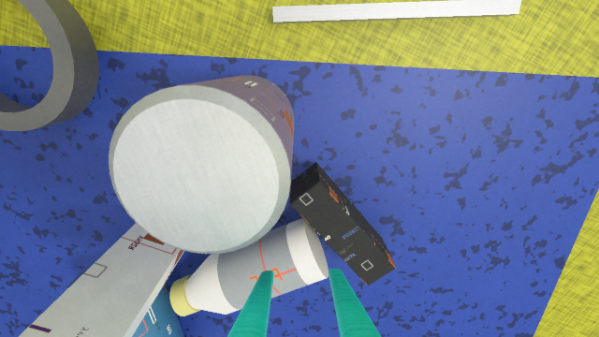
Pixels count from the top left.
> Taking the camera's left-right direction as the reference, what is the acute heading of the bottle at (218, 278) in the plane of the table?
24 degrees
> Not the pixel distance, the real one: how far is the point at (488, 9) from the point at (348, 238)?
17.7 centimetres
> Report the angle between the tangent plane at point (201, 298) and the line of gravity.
59 degrees
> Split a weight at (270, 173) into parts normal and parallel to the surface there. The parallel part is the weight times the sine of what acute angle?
0 degrees
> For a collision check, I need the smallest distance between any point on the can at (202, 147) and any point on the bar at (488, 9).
3.6 centimetres
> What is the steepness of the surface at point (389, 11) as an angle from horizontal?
0 degrees
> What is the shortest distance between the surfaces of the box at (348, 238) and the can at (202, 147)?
2.4 centimetres
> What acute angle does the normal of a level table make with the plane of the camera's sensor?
70 degrees
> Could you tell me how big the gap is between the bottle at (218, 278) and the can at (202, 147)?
4.9 centimetres
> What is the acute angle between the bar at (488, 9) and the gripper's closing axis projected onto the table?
0 degrees
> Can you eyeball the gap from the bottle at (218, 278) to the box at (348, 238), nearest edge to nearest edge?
0.7 centimetres
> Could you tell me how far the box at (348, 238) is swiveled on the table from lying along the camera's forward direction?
39 degrees
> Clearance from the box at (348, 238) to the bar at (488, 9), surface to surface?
9.9 centimetres
